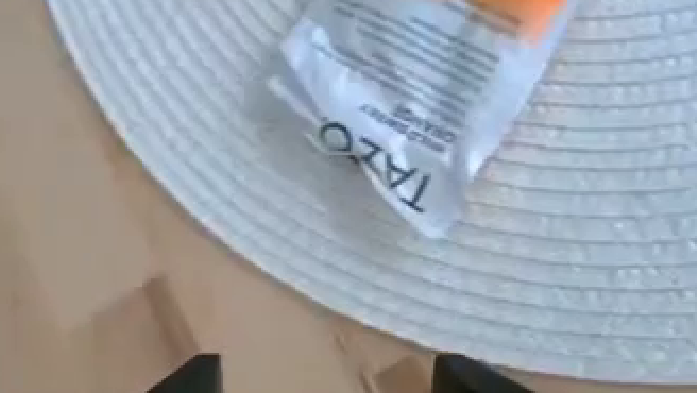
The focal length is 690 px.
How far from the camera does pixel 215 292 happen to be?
200mm

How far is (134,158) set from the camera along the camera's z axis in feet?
0.689

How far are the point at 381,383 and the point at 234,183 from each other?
7.0 centimetres

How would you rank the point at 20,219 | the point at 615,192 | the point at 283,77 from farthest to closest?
the point at 20,219
the point at 283,77
the point at 615,192

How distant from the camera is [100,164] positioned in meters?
0.213

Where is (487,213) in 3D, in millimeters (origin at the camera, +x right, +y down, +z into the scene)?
(35, 5, 181)

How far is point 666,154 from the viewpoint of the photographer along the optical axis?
0.566 ft

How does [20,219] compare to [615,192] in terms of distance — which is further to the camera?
[20,219]

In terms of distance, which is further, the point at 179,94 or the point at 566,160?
the point at 179,94

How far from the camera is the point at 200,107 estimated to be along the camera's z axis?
0.204 m

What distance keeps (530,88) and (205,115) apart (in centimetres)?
9.0

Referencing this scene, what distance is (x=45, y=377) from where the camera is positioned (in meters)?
0.213

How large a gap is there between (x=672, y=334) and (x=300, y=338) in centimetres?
9.3

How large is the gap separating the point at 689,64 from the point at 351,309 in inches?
3.95

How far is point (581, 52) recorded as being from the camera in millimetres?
179

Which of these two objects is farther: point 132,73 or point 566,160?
point 132,73

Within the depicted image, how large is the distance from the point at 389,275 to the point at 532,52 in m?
0.066

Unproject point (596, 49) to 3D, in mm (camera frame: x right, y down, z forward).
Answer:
(59, -35, 178)

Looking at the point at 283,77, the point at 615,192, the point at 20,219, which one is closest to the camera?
the point at 615,192

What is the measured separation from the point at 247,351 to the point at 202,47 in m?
0.091

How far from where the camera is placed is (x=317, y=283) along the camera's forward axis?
0.191 metres

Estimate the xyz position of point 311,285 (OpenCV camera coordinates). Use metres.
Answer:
(-0.011, 0.025, 0.191)

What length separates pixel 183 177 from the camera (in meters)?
0.204
